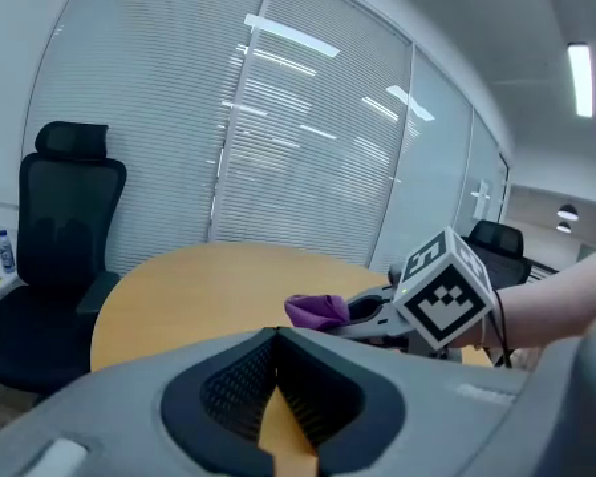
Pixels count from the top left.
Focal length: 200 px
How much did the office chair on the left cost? Can't tell from the photo
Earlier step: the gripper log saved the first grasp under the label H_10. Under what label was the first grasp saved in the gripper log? The first grasp was saved under the label H_10.
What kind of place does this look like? An office or meeting room
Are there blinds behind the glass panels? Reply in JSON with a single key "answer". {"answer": "yes"}
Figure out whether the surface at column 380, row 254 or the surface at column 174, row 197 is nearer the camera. surface at column 174, row 197
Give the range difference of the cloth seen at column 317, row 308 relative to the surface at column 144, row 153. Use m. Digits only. -0.496
